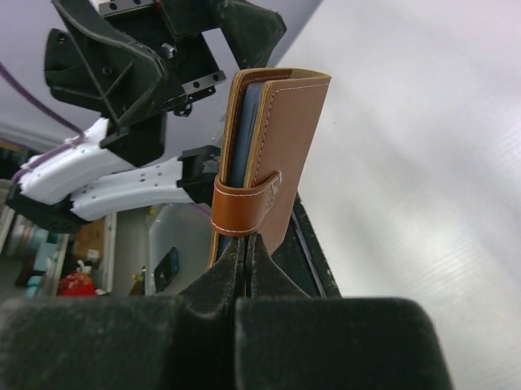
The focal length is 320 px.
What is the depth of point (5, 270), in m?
1.981
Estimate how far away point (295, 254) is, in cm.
46.9
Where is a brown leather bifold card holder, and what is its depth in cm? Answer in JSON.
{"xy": [259, 206], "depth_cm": 13.4}
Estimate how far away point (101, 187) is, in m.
0.504
